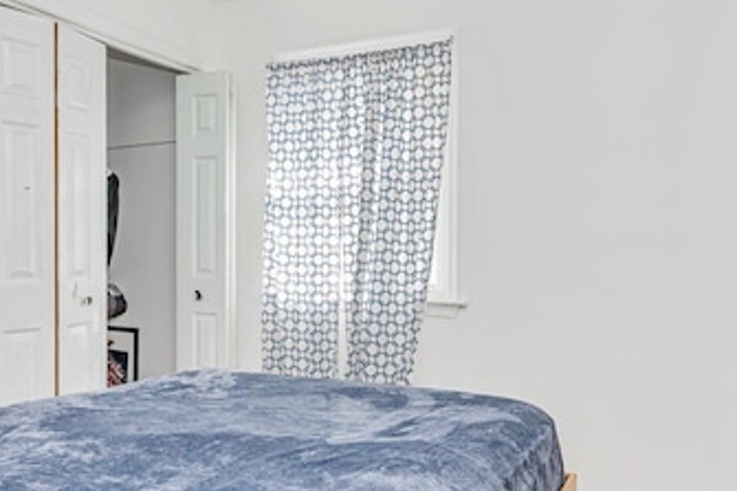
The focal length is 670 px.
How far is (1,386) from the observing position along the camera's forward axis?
2.79m

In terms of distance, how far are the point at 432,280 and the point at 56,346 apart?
5.84 ft

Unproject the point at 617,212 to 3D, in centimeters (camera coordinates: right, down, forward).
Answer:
(109, -14, 293)

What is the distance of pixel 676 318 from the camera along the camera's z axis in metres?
2.81

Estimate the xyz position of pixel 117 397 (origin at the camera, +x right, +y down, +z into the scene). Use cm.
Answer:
(-77, 47, 206)

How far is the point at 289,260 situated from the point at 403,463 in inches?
87.7

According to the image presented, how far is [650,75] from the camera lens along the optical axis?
2.88 m

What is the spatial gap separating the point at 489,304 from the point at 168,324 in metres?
2.14

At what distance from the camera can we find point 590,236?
298 centimetres

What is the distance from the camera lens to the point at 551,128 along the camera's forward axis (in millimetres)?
3073

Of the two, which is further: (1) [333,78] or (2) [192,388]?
(1) [333,78]

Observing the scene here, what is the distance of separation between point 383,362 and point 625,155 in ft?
4.85

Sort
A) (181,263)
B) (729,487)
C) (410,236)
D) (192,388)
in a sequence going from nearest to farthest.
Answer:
(192,388) → (729,487) → (410,236) → (181,263)

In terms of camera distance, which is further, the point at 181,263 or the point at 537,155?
the point at 181,263

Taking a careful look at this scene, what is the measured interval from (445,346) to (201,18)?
2328mm

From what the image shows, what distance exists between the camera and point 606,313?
2944mm

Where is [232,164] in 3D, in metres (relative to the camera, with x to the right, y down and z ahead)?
(-0.76, -0.45, 3.78)

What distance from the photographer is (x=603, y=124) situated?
9.73 ft

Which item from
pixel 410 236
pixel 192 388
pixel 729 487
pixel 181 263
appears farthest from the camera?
pixel 181 263

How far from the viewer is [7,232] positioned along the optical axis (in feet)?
9.25

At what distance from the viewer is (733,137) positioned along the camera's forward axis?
272cm

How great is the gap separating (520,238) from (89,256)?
2049 millimetres
